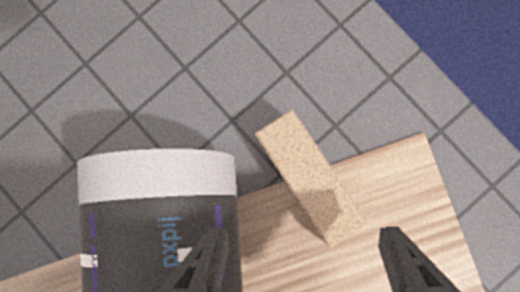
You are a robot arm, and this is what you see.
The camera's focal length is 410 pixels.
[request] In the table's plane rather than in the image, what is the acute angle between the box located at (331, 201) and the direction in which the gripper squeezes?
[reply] 58°
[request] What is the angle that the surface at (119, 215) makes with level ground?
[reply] 9°
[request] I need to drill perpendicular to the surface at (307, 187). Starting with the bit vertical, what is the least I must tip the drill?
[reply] 0°
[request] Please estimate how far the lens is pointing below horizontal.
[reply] 79°
